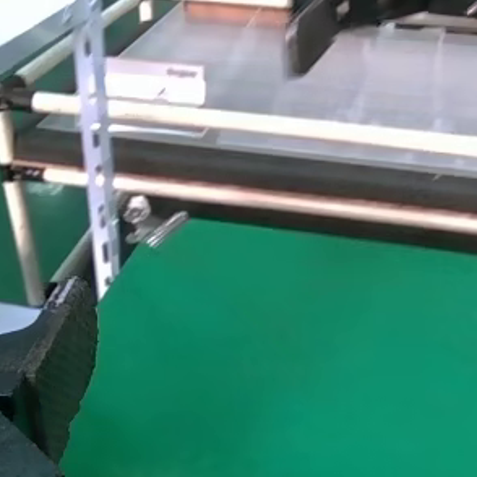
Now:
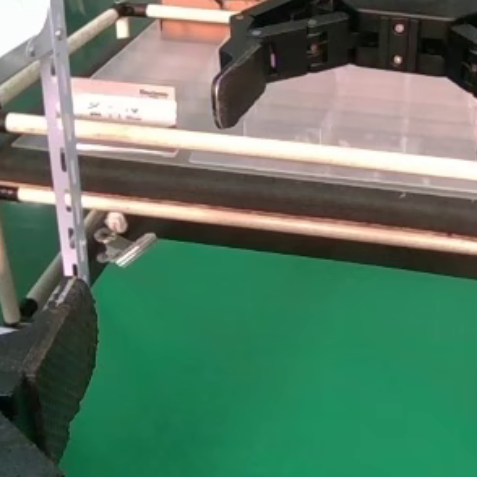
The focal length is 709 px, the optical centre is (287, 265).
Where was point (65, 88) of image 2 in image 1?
[99, 59]
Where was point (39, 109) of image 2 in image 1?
[69, 85]
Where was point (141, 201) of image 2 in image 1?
[168, 183]
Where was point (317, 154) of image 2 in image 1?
[349, 134]
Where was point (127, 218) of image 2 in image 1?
[151, 201]
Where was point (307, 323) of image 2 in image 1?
[344, 303]
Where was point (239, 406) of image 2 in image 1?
[277, 386]
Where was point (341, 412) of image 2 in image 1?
[382, 394]
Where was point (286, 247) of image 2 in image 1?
[316, 229]
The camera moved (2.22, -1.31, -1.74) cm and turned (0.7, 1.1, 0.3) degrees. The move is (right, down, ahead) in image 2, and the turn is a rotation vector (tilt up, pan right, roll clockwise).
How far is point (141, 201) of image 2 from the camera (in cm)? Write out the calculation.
Match in image 1: (168, 183)
Lens distortion: small
Corrected for the turn = (168, 183) rotated by (-0.7, -1.1, -0.3) degrees = (154, 192)
Disparity in x = 154 − 141 = 13 px
Pixels from centre = 154 − 287 = -133 px
Depth = (focal length × move right − pixels from centre × move ahead) / disparity = (709 × 2.22 − (-133) × (-1.74)) / 13 = (1573.98 − 231.42) / 13 = 1342.56 / 13 = 103.3 cm
